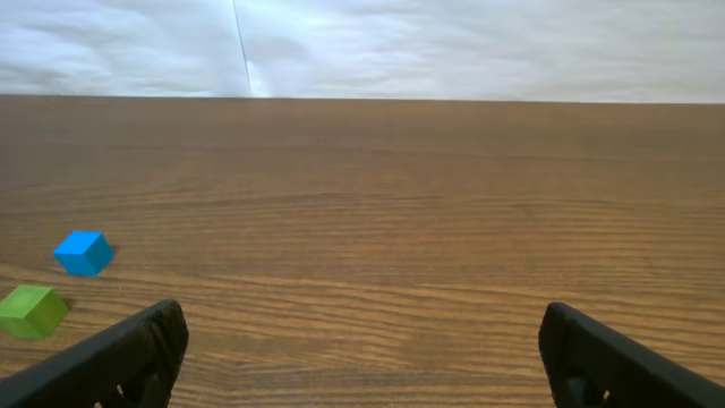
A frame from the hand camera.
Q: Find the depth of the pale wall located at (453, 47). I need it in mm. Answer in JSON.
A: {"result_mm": 540}
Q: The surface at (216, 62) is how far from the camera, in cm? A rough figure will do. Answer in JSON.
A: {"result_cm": 59}
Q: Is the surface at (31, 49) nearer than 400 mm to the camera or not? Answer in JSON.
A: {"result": false}
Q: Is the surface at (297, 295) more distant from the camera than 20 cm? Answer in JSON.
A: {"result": true}
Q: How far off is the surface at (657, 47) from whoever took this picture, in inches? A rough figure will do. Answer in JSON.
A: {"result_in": 20}
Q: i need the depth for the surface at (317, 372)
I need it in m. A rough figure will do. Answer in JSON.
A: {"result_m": 0.24}
